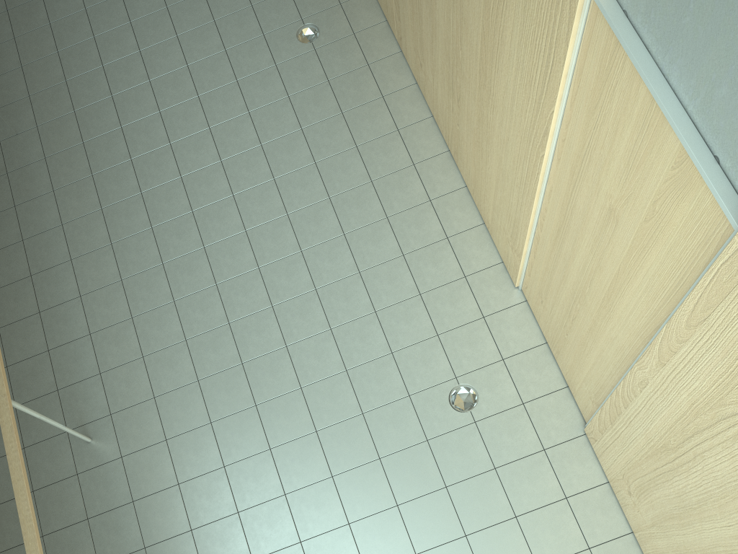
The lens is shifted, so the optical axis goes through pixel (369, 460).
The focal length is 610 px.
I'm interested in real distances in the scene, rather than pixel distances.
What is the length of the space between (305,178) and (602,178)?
2576mm

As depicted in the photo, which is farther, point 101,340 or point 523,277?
point 101,340

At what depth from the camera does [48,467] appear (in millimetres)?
4150

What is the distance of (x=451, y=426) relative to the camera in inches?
153

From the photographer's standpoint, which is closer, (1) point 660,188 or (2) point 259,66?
(1) point 660,188

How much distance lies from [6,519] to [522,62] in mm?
4030

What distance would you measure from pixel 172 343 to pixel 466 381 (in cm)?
204

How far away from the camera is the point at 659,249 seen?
2.28m

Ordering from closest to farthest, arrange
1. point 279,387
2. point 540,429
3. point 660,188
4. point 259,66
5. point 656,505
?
point 660,188 < point 656,505 < point 540,429 < point 279,387 < point 259,66

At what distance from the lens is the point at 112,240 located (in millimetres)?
4522

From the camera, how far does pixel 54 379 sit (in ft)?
14.1

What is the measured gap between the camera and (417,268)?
417 cm

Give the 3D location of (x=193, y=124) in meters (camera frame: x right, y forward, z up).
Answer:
(-1.34, 4.68, 2.57)

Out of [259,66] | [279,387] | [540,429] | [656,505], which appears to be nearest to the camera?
[656,505]

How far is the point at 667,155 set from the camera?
6.65 ft

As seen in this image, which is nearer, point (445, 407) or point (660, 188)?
point (660, 188)

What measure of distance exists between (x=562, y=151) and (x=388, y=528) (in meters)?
2.21

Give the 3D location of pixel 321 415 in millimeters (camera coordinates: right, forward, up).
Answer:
(-313, 4004, 296)

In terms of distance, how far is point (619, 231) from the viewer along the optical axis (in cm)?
252

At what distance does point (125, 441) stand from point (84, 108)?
9.25ft

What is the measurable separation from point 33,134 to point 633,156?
4.70 m

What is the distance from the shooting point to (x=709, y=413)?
2.30 metres

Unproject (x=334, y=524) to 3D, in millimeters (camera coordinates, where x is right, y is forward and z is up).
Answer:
(-218, 3825, -397)
